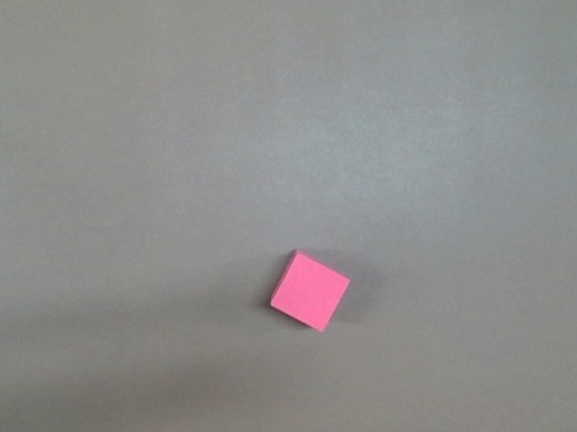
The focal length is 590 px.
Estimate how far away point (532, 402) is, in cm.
65.4
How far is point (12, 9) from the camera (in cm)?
60.5
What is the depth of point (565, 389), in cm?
65.3
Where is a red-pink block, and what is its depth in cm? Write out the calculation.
Pixel: (308, 294)
Edges: (281, 276), (336, 305)
Size in pixels = sqrt((336 - 281)**2 + (305 - 276)**2) = 62 px
True size ~ 6.2 cm
Depth = focal length * true size / size in pixels = 590 * 6.2 / 62 = 59.0 cm
